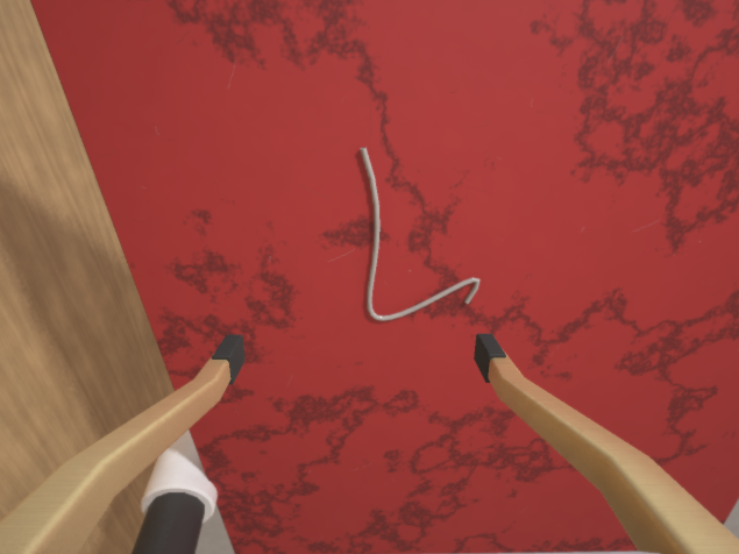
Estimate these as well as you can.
**Which one's further back, point 64,197 or point 633,92? Reply in plain English.**
It's point 64,197.

**camera to point 660,94 distance pls
Answer in millimetres. Reply in plain English.**
That's 376mm.

**depth check: point 120,412 vs point 171,227, which is farther
Reply in plain English.**
That would be point 120,412.

**What's the distance from my viewpoint to point 610,235 in millimetres? Reply in plain English.**
Depth: 440mm.

**What's the length of the vector from point 660,94 to point 633,92 in millimetres? Reply in plain English.**
roughly 26mm

**How far away from the viewer does point 665,461 sit in millimetres? Reply in plain English.**
It's 639mm away.

**Calculate the distance from point 64,197 to point 665,461. Answer in millimetres. Reply in plain English.**
I'd say 1039mm.

**Give me the direct distance from point 171,227 to point 120,412. Answer in millimetres. Reply in plain English.**
The distance is about 592mm.

